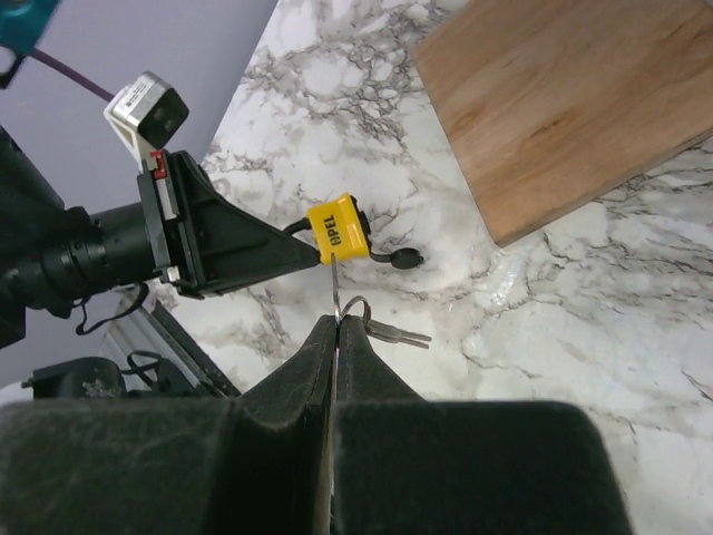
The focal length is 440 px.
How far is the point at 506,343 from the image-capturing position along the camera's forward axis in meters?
0.290

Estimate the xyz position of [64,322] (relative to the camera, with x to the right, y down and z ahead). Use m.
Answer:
(-0.442, 0.079, 0.647)

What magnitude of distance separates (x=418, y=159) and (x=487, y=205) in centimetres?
9.6

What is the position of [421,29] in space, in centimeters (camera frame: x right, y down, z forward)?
(6.1, -23.7, 42.9)

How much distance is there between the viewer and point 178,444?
32mm

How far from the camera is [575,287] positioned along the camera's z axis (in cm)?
27.2

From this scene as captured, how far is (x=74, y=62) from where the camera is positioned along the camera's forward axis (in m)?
0.553

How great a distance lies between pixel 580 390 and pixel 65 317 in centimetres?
35.8

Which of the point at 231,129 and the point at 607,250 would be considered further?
the point at 231,129

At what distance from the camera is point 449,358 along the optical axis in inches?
12.29

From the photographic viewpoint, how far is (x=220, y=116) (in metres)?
0.697

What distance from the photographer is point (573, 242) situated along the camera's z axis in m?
0.281

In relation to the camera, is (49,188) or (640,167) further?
(49,188)

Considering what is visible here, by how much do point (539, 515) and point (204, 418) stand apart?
2.5 cm

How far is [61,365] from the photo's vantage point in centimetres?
40.6

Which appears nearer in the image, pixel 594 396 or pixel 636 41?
pixel 594 396

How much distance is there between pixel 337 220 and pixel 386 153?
0.128m
